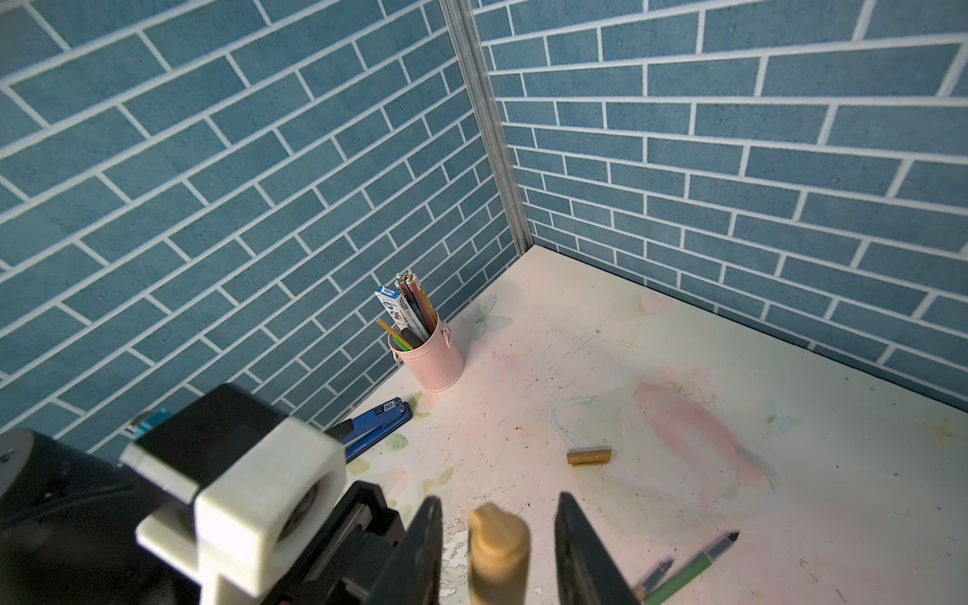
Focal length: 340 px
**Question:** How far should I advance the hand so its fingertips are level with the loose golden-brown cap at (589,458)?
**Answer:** 264mm.

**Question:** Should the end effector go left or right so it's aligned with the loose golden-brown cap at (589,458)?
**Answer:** Right.

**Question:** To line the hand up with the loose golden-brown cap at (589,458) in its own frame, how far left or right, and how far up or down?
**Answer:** Right 131mm, then down 274mm.

